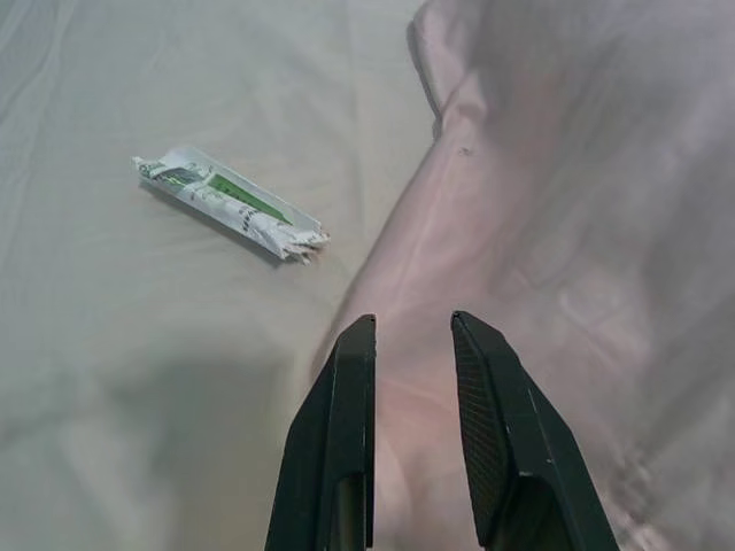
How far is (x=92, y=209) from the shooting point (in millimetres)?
298

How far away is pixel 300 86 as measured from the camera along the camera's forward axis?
13.68 inches

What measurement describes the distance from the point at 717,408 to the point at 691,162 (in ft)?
0.26

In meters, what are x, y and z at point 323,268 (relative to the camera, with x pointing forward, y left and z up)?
(0.267, 0.025, 0.000)

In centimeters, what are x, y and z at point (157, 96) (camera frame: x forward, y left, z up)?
(35.1, 15.9, 13.0)

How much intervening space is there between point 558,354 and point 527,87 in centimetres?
15.8

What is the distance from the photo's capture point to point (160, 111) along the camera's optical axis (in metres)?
0.34

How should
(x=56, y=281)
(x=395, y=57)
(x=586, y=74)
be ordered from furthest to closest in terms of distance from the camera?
(x=395, y=57) > (x=56, y=281) > (x=586, y=74)

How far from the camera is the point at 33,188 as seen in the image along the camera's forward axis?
1.017 feet

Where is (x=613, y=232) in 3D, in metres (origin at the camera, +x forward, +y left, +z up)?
(0.166, -0.088, 0.013)

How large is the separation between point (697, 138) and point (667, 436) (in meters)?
0.10

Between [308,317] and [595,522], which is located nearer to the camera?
[595,522]

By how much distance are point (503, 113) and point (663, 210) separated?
13.6cm

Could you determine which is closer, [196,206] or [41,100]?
[196,206]

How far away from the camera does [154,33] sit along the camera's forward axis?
0.39m

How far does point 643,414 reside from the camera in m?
0.13

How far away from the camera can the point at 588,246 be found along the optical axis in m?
0.17

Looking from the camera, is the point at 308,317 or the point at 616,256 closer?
the point at 616,256

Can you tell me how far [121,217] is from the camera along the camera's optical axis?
29.3 cm

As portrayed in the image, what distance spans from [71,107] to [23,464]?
0.847 ft

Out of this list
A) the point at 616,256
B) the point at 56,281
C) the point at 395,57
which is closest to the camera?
the point at 616,256

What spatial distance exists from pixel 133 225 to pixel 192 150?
67 millimetres

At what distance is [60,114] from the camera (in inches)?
13.68
